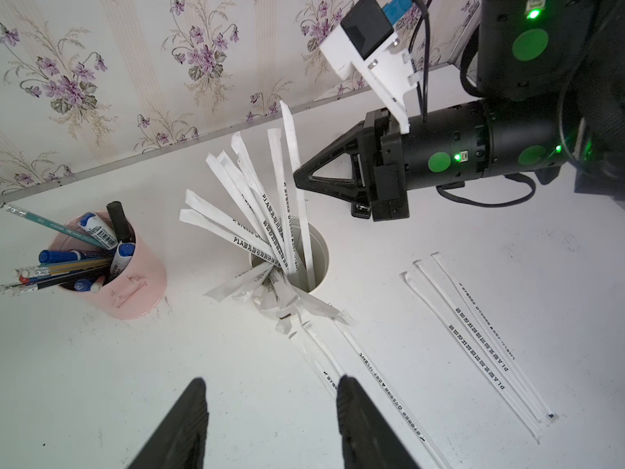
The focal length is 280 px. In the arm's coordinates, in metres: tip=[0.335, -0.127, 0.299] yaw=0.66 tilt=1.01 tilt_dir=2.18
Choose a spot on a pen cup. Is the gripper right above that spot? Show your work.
Pen cup: at (131, 296)
Spot straight below the gripper: (263, 405)
Gap right in the image ≈ -0.158 m
Gap up in the image ≈ 0.103 m
Image right, in the arm's axes = (cos(yaw), sin(yaw)) = (cos(0.66), sin(0.66)) = (0.790, 0.613)
Image up, in the arm's axes = (-sin(yaw), cos(yaw)) = (-0.613, 0.790)
Move = gap right × image right + gap up × image up = -0.158 × (0.790, 0.613) + 0.103 × (-0.613, 0.790) = (-0.188, -0.015) m
New position = tip + move = (0.335, -0.127) + (-0.188, -0.015) = (0.147, -0.142) m
Length of the move = √((-0.188)² + (-0.015)²) = 0.189 m
Lined up (within 0.02 m)? 0.189 ≥ 0.02, so no
